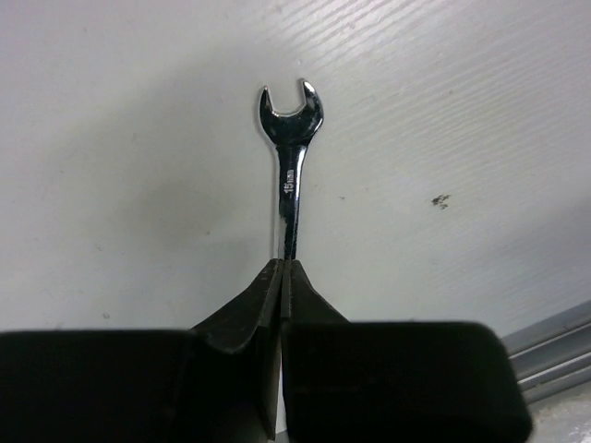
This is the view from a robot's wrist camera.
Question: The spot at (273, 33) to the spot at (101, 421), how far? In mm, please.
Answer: about 169 millimeters

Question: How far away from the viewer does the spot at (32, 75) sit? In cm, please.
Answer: about 16.3 centimeters

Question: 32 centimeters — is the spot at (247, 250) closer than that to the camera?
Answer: yes

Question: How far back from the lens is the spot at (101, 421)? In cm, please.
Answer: about 3.0 centimeters

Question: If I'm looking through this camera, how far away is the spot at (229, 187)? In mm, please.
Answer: about 190 millimeters

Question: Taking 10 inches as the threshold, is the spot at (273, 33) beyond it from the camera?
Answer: no

